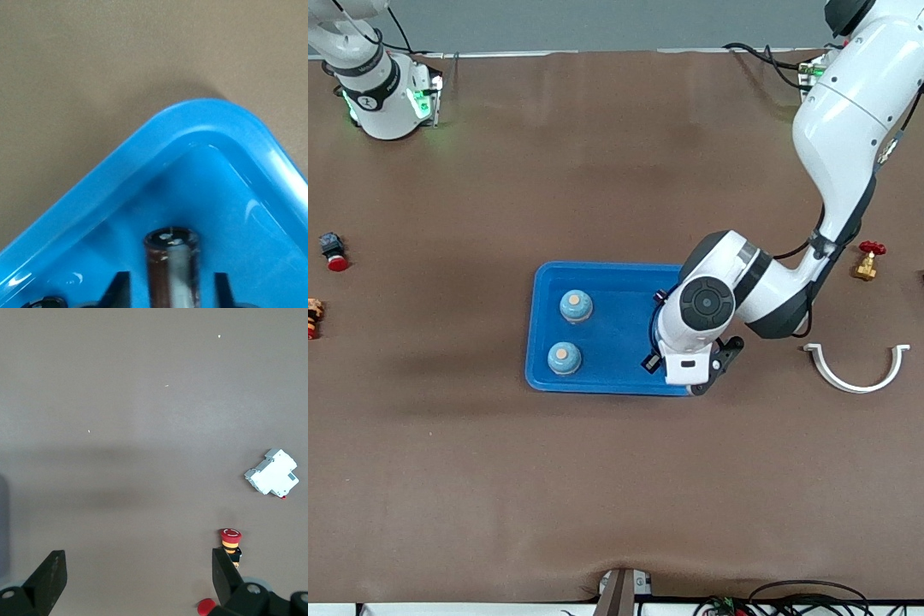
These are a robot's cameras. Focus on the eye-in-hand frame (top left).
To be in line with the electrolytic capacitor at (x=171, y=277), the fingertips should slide one millimetre right.
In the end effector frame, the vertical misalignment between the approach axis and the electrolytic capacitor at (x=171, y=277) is sixteen millimetres up.
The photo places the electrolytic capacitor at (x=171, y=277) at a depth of one hundred fifty-four millimetres.
